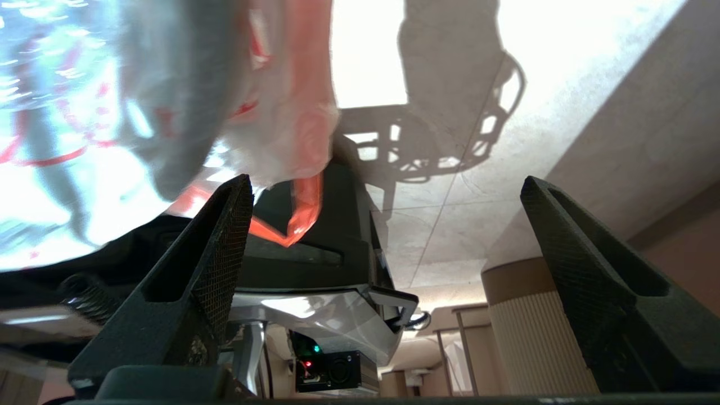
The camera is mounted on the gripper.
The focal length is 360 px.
* **camera range to the spot at pixel x=538, y=44:** 39.4 cm
* **the spot at pixel x=374, y=228 depth:** 57.5 cm
* **the spot at pixel x=407, y=179 z distance from camera:** 59.6 cm
* **distance camera to the spot at pixel x=483, y=150:** 54.6 cm
* **camera-to-spot at pixel x=568, y=71 distance:** 43.0 cm
* **the spot at pixel x=407, y=309 depth:** 47.5 cm
* **distance from the spot at pixel x=407, y=179 to the spot at pixel x=407, y=309:** 21.5 cm
